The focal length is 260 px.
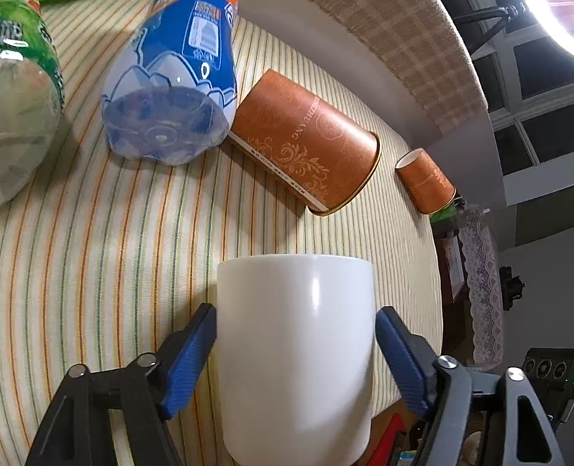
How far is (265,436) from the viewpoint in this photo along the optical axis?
0.076 m

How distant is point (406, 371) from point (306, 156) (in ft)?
0.388

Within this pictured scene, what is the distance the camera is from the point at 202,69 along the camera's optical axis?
0.272ft

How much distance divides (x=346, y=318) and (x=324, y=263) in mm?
22

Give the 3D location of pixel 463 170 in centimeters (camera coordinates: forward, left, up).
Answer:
(63.1, -52.3, 19.1)

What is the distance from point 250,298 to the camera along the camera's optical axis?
8.9 cm

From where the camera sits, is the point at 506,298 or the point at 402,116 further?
the point at 506,298

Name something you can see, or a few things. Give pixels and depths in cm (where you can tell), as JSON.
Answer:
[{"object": "plain white cup", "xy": [296, 363], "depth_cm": 8.0}, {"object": "blue-label bottle", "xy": [175, 84], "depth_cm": 7.7}, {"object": "green-label bottle", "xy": [1, 101]}]

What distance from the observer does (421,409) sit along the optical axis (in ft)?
0.188

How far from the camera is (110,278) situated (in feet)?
0.323

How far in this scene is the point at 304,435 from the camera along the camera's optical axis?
0.074 metres

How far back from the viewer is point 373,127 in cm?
35.6

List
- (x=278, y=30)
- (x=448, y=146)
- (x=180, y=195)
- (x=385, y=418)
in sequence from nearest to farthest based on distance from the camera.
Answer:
(x=180, y=195), (x=278, y=30), (x=448, y=146), (x=385, y=418)

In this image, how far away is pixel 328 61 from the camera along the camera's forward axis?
1.014ft

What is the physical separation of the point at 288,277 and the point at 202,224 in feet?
0.242

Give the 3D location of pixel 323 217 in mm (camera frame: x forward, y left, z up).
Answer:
(214, -30, 13)

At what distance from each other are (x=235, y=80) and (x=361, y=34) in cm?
27.4

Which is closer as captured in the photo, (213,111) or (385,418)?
(213,111)
